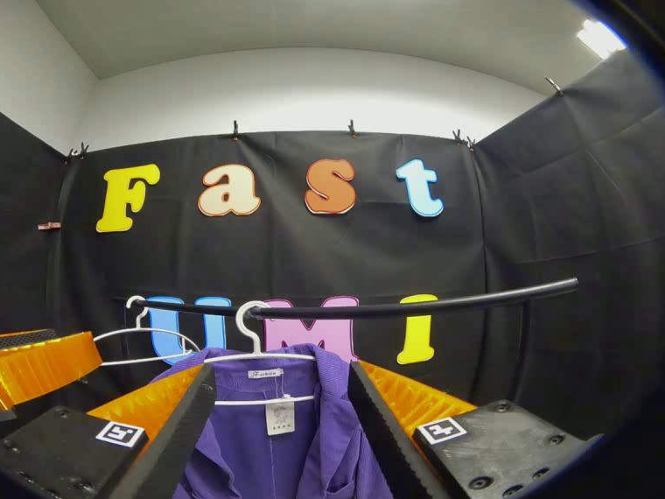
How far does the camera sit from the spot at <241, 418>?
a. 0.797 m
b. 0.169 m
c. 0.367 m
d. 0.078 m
c. 0.367 m
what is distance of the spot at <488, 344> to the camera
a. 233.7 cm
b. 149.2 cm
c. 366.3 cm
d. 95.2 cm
d. 95.2 cm
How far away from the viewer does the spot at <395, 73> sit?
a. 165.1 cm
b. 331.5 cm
a. 165.1 cm
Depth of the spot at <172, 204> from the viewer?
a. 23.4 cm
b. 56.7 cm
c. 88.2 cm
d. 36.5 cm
c. 88.2 cm
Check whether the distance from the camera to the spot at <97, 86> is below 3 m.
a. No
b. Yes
b. Yes
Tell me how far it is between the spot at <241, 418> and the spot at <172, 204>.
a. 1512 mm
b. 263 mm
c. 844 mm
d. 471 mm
c. 844 mm
